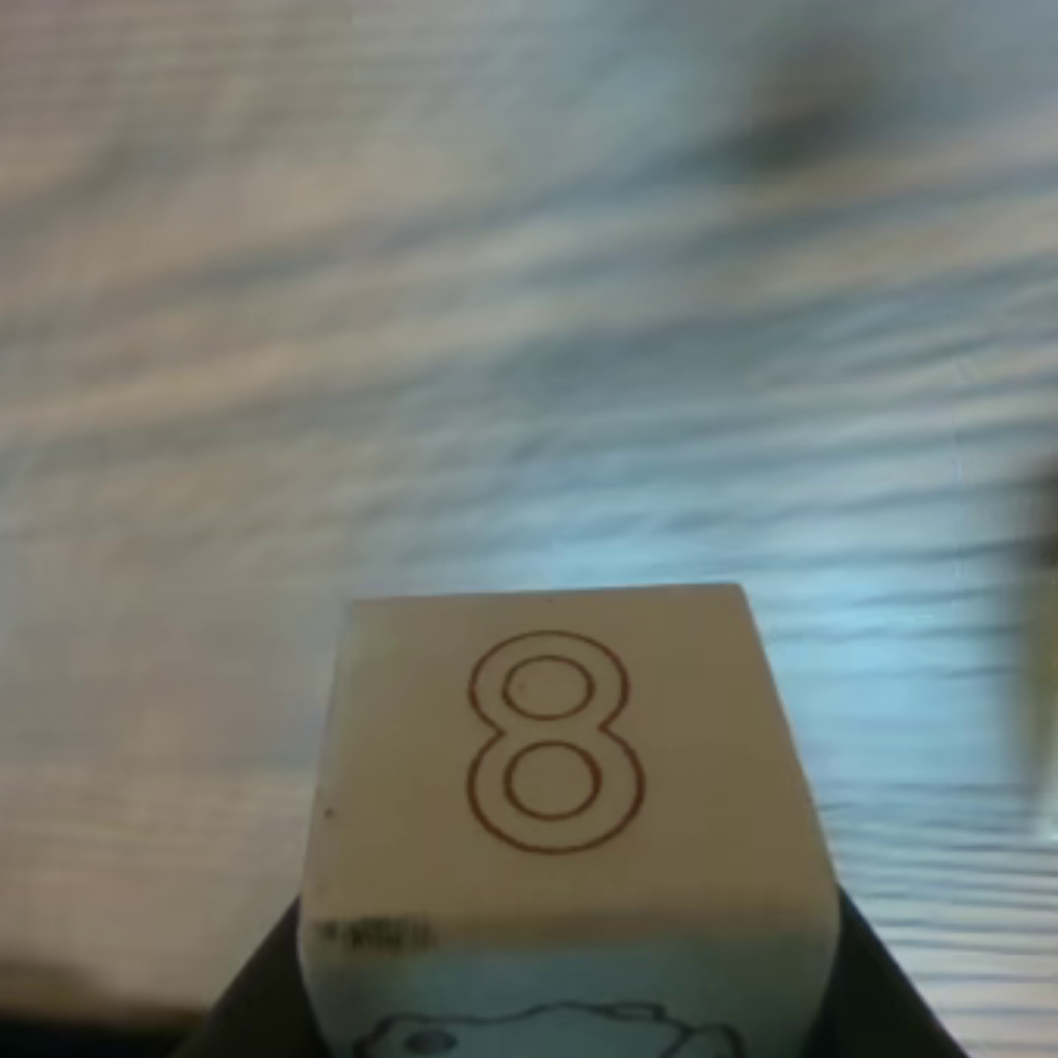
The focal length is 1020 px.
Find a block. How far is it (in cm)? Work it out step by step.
Position in the image: (569, 934)
Opposite edges: (310, 847), (825, 847)
Apparent span = 825 − 310 = 515 px
Actual span ≈ 3.1 cm
Distance from the camera = focal length × actual span ÷ apparent span = 1020 × 3.1 ÷ 515 = 6.1 cm
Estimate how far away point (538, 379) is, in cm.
15.1
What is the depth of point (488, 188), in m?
0.139
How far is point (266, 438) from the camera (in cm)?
16.5
